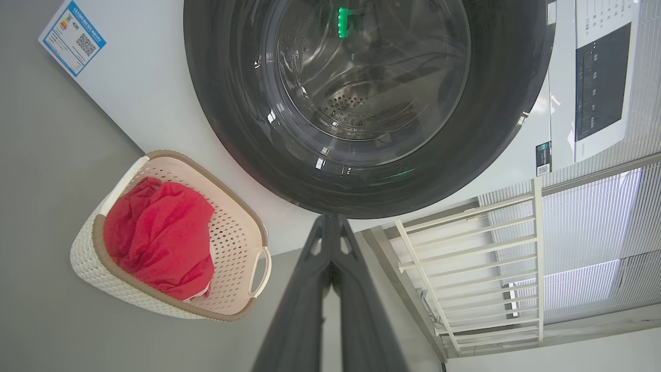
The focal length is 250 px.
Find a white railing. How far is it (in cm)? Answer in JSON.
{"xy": [476, 249], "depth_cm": 164.9}
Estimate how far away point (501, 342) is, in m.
2.123
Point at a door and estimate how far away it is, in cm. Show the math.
Pixel: (233, 103)
Edges: (203, 109), (532, 109)
Size in pixels = 532 - 203 = 329 px
Actual size: about 47.7 cm
Depth = focal length * actual size / size in pixels = 250 * 47.7 / 329 = 36.2 cm
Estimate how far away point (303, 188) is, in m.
0.451
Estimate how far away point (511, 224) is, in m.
1.479
